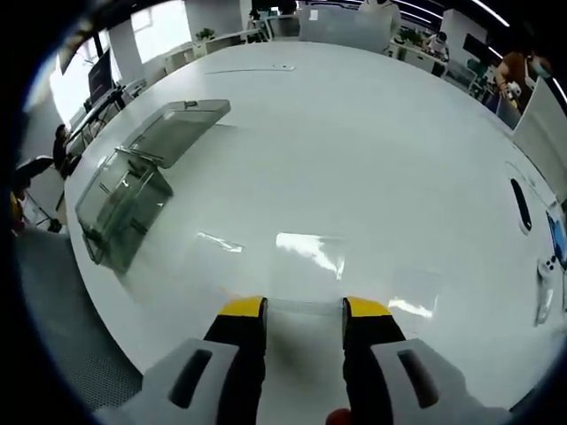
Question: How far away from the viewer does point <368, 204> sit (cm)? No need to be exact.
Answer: 16

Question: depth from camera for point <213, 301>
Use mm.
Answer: 121

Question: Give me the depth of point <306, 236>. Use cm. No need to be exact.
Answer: 15

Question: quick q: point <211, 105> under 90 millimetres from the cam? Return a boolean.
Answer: false

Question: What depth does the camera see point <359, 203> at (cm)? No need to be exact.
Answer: 16

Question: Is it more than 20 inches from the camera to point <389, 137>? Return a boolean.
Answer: false

